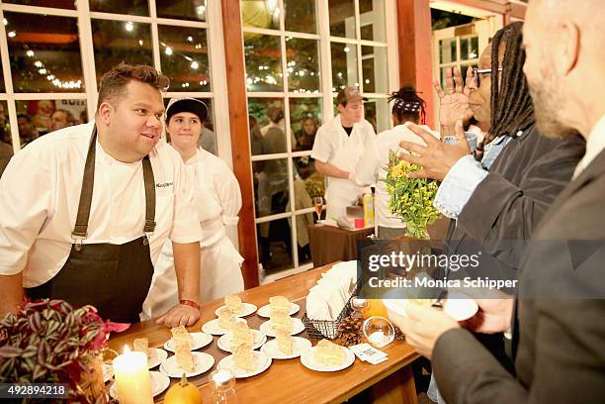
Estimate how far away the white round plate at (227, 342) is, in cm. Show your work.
Opposite edges: (217, 344), (266, 337)
True size ≈ 17.1 cm
Apparent size = √((266 − 217)² + (344 − 337)²) = 49 px
Focal length ≈ 460 px
Distance = focal length × true size ÷ apparent size = 460 × 17.1 ÷ 49 = 160.5 cm
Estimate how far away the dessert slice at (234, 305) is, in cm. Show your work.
Opposite edges: (235, 294), (235, 313)
True size ≈ 7.4 cm
Apparent size = 313 − 294 = 19 px
Distance = focal length × true size ÷ apparent size = 460 × 7.4 ÷ 19 = 179.2 cm
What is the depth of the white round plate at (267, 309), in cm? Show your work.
Opposite edges: (256, 312), (299, 307)
True size ≈ 17.1 cm
Apparent size = √((299 − 256)² + (312 − 307)²) = 43 px
Distance = focal length × true size ÷ apparent size = 460 × 17.1 ÷ 43 = 182.9 cm
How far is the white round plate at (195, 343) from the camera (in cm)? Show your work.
Opposite edges: (164, 343), (213, 339)
True size ≈ 17.1 cm
Apparent size = √((213 − 164)² + (343 − 339)²) = 49 px
Distance = focal length × true size ÷ apparent size = 460 × 17.1 ÷ 49 = 160.5 cm
